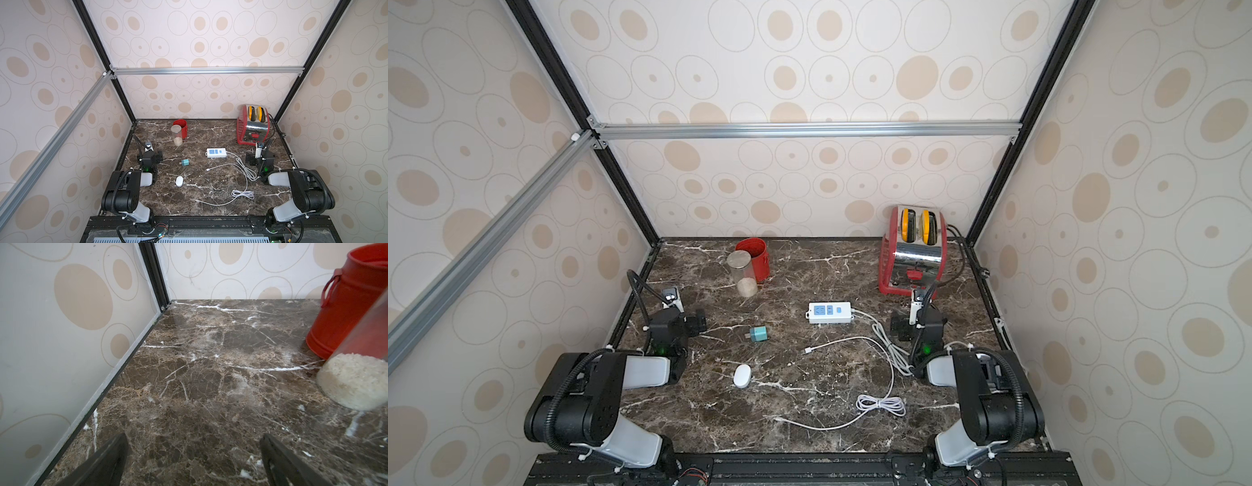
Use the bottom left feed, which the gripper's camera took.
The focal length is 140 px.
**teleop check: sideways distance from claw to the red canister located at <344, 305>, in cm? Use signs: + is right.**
18.6

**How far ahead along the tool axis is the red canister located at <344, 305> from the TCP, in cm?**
11.6

